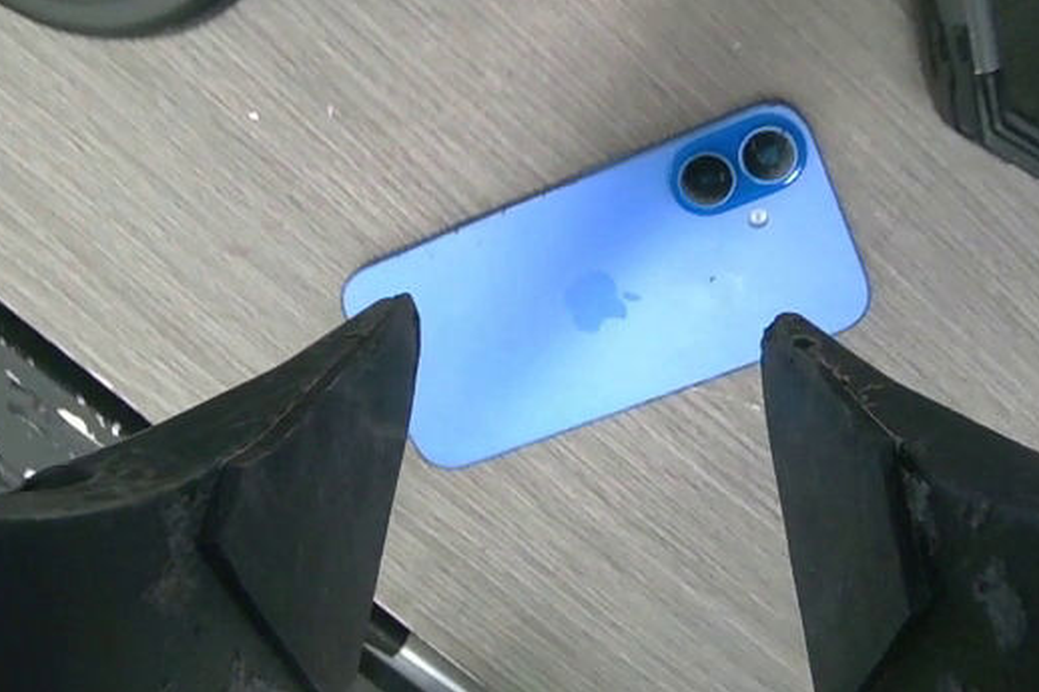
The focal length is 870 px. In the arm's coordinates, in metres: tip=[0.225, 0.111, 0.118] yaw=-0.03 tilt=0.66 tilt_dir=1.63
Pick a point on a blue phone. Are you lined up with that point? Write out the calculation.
Blue phone: at (600, 297)
Going straight down, the gripper lands at: (616, 202)
Gap right in the image ≈ -0.004 m
Gap up in the image ≈ -0.029 m
Image right, in the arm's axes = (cos(yaw), sin(yaw)) = (cos(-0.03), sin(-0.03)) = (1.000, -0.030)
Image up, in the arm's axes = (-sin(yaw), cos(yaw)) = (0.030, 1.000)
Move = gap right * image right + gap up * image up = -0.004 * (1.000, -0.030) + (-0.029) * (0.030, 1.000) = (-0.005, -0.029) m
Target = tip + move = (0.225, 0.111) + (-0.005, -0.029) = (0.220, 0.082) m
Distance to move = sqrt((-0.005)^2 + (-0.029)^2) = 0.029 m
Lined up (within 0.02 m)? 0.029 >= 0.02, so no
